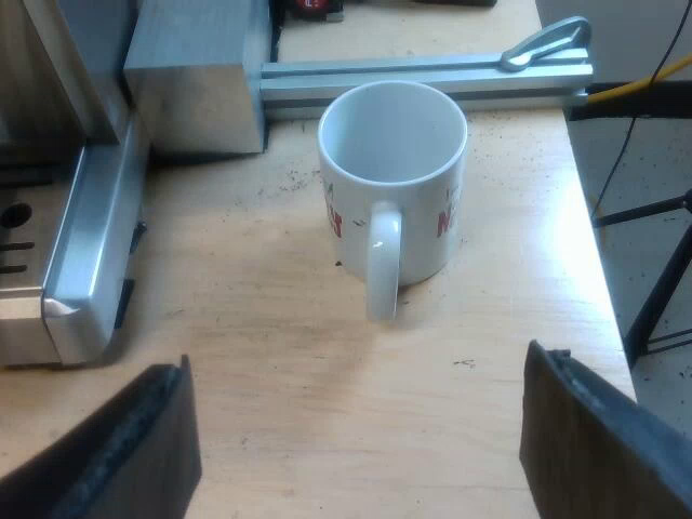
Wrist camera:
distance from camera to the white mug seen at 396,173: 16.8 in
the spot at pixel 214,184 z-depth: 18.5 in
depth of the spot at pixel 515,390: 14.4 in
viewer distance to the spot at pixel 541,434: 4.4 in
the spot at pixel 254,333 z-depth: 15.7 in
farther object (the spot at pixel 639,132 | the spot at pixel 43,211): the spot at pixel 639,132
the spot at pixel 249,253 camera range: 17.0 in
straight-line distance the spot at pixel 249,253 to the white mug seen at 396,173: 4.3 in
